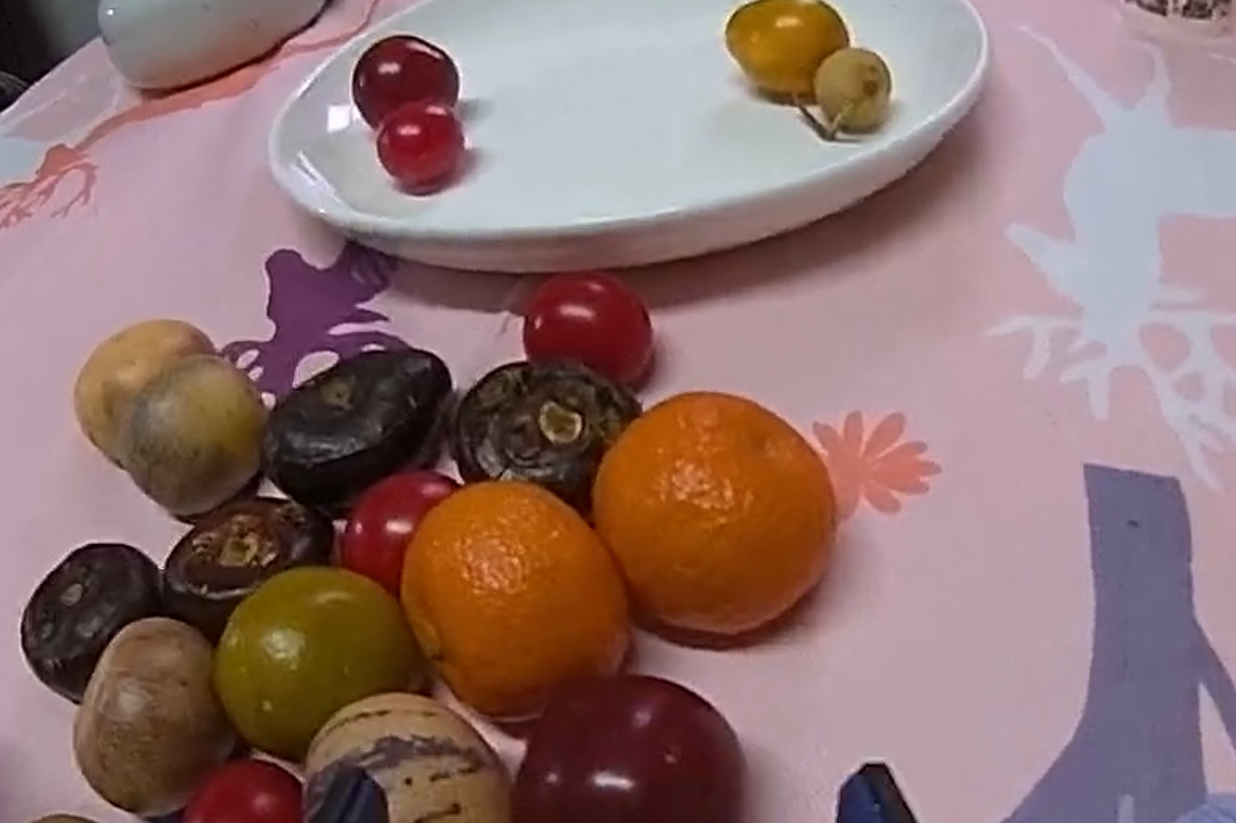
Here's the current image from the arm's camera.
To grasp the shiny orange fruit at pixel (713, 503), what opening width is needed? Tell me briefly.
About 4.3 cm.
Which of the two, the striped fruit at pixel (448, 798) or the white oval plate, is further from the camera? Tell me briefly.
The white oval plate.
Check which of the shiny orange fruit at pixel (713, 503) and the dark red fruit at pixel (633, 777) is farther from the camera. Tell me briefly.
The shiny orange fruit is the farther one.
